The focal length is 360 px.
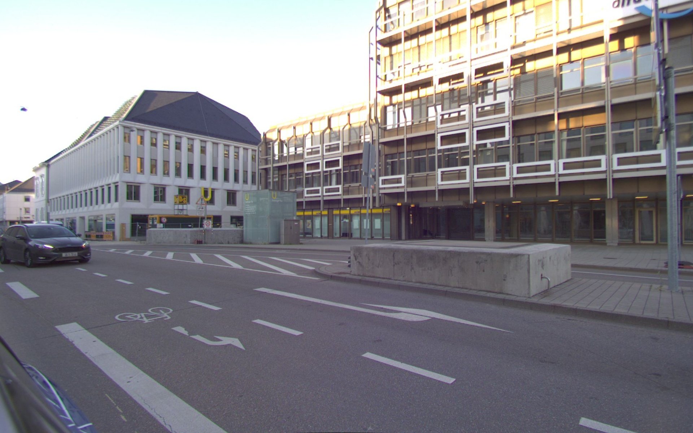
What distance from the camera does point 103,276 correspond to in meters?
9.92

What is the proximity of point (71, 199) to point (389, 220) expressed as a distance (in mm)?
51528

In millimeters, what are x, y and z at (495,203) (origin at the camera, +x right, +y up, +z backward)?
(11833, 897, -27548)

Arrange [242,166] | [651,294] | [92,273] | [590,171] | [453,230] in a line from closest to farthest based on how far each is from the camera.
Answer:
[651,294] → [92,273] → [590,171] → [453,230] → [242,166]

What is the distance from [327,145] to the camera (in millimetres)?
35503

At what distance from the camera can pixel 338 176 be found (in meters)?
41.8

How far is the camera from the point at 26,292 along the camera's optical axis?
776cm

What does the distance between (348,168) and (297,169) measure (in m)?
6.52

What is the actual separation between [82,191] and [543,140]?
56917 mm

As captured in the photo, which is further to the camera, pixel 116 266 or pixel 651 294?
pixel 116 266

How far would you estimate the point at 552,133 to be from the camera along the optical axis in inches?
906

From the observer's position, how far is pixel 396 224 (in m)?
31.8

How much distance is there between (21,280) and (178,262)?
450 centimetres

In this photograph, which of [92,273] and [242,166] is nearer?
[92,273]

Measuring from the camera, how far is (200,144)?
157 ft

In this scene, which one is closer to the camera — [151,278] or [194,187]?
[151,278]

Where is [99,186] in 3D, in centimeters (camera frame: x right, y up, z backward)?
(-3019, 346, -4501)

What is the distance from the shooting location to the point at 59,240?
12959 millimetres

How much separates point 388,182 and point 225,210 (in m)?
28.7

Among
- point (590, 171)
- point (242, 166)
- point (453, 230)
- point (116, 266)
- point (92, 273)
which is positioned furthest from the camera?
point (242, 166)

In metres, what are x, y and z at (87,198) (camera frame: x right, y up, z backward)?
(-34.35, 2.17, -48.82)

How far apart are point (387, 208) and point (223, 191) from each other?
87.6 feet

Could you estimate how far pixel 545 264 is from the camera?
20.9ft
